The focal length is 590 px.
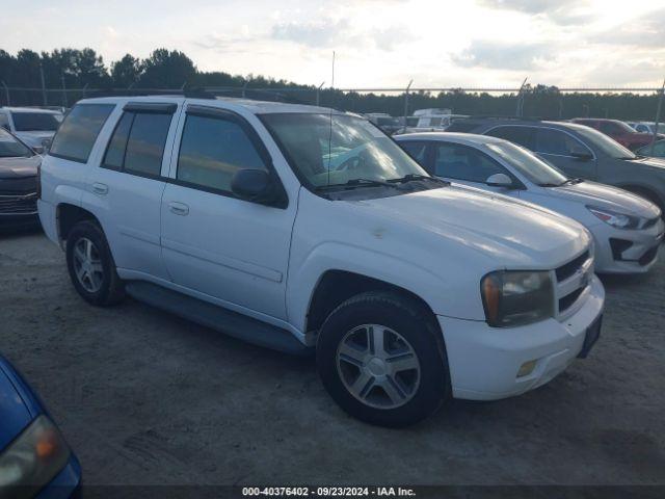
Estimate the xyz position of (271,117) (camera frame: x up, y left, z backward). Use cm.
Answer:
(91, 42, -405)

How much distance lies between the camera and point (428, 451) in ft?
10.4

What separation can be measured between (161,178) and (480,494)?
3053 millimetres

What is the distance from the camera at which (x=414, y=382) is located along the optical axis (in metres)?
3.24

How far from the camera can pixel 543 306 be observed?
125 inches

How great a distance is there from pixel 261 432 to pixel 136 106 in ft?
9.62

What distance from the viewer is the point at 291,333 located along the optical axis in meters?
3.77

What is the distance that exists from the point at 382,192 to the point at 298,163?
0.59 metres

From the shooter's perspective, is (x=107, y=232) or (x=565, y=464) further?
(x=107, y=232)

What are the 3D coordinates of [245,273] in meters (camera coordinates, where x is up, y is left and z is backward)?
(-0.16, 0.57, -3.83)

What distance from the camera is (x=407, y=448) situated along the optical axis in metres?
3.19

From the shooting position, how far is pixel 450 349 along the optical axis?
3033 mm

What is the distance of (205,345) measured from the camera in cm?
449

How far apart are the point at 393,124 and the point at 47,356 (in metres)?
19.9

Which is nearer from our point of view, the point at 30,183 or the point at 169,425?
the point at 169,425

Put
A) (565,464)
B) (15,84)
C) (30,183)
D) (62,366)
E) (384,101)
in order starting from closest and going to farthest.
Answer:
1. (565,464)
2. (62,366)
3. (30,183)
4. (384,101)
5. (15,84)

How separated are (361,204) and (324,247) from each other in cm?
37

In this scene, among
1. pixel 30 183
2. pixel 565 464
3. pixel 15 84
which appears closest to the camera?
pixel 565 464

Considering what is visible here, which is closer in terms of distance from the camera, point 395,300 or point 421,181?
point 395,300

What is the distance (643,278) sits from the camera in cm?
664

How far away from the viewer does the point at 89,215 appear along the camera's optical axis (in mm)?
5125

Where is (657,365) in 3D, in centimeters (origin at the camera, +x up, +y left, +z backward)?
(-86, -241, -435)

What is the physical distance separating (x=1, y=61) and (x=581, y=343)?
174ft
